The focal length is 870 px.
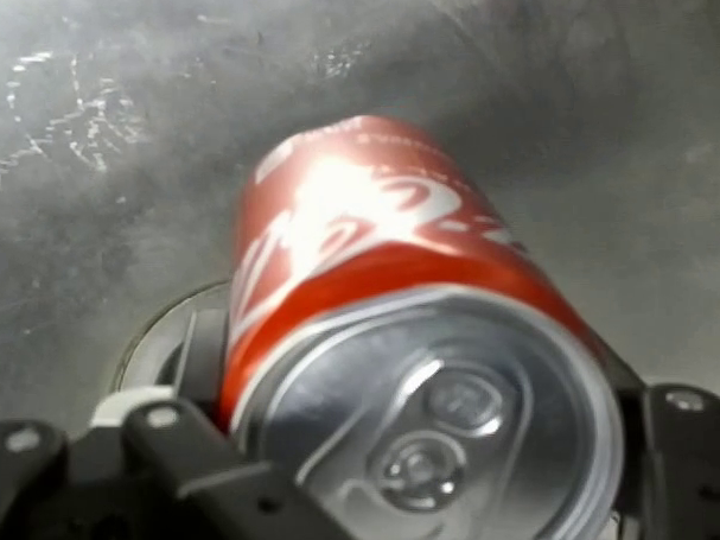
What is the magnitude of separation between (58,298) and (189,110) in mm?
77

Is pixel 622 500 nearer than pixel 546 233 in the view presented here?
Yes

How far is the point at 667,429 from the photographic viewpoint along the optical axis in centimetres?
11.9

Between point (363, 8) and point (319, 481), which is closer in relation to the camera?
point (319, 481)

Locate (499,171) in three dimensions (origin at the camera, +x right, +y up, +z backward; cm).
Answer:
(4.1, 3.0, -27.0)

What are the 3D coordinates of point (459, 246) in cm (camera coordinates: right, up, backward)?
(1.4, 0.4, -13.4)

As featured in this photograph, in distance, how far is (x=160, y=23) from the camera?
0.243 m

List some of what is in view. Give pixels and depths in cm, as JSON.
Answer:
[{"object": "can", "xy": [416, 340], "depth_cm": 13.0}]

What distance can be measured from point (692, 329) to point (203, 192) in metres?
0.158

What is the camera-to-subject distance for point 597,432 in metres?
0.134

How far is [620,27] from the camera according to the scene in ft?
0.831

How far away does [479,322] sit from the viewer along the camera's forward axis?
12.9cm

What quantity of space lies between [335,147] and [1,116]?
130 millimetres

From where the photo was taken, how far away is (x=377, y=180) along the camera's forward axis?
15.5 cm

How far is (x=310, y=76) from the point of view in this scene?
25.4 centimetres

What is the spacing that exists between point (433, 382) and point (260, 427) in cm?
2.7

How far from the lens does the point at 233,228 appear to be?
0.888ft

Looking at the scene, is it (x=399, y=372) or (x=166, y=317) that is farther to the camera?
(x=166, y=317)
